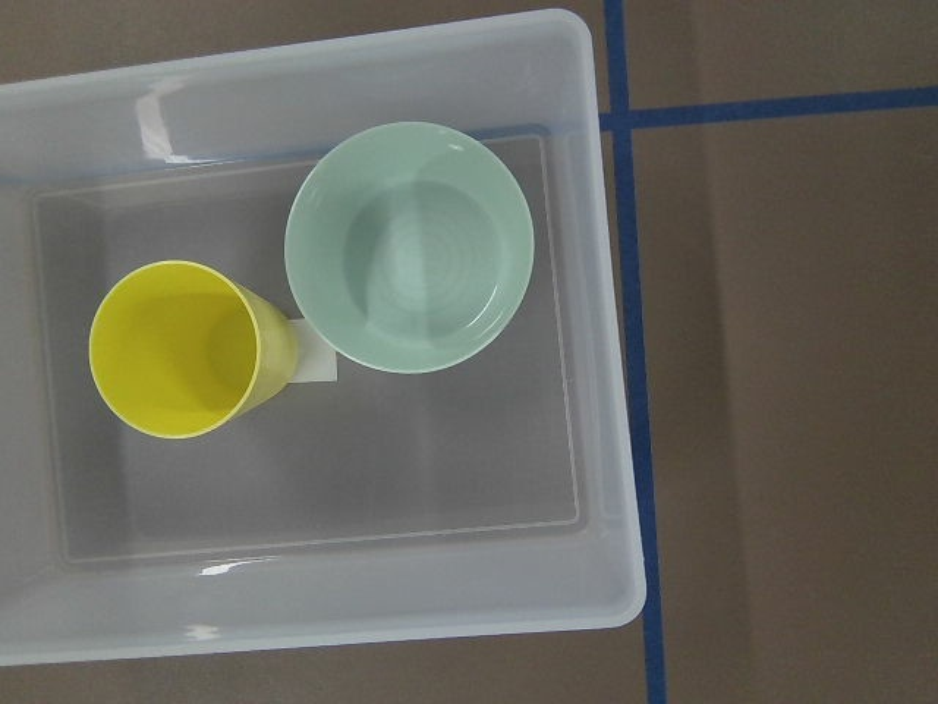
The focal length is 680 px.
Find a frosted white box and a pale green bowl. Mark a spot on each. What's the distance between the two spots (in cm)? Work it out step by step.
Frosted white box: at (616, 368), depth ≈ 27.0 cm
Pale green bowl: at (408, 247), depth ≈ 36.5 cm
Difference in the image plane ≈ 11.1 cm
Depth difference = 36.5 - 27.0 = 9.5 cm
Straight-line distance = sqrt(difference in the image plane^2 + depth difference^2) = sqrt(11.1^2 + 9.5^2) = 14.6 cm
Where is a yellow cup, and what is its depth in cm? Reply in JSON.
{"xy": [178, 351], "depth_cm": 34.9}
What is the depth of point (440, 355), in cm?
34.4
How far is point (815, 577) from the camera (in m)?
0.354
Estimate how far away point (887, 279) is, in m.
0.352
